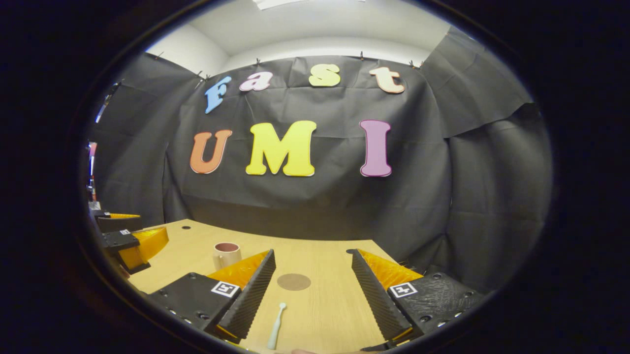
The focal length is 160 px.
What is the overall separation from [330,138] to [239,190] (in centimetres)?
54.2

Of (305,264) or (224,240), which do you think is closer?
(305,264)

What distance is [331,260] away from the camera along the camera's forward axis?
488 mm

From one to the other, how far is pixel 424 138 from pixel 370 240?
649 mm

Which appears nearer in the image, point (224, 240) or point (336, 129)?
point (224, 240)

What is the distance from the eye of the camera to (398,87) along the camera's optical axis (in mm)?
716

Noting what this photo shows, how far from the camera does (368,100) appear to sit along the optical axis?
2.445ft

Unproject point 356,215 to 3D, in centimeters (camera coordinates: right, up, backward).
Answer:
(18.2, -17.8, -69.8)

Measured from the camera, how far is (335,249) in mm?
593

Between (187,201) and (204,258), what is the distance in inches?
24.74

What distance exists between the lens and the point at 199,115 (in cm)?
87.2

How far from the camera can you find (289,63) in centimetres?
86.2

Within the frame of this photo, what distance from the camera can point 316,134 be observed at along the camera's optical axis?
74.3 centimetres

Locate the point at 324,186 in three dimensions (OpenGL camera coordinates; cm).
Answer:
(3.5, -2.8, -70.8)

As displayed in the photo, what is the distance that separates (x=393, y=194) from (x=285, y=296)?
0.633 m

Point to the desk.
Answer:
[334, 305]

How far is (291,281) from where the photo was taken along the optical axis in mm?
344

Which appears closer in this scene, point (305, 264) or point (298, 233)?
point (305, 264)
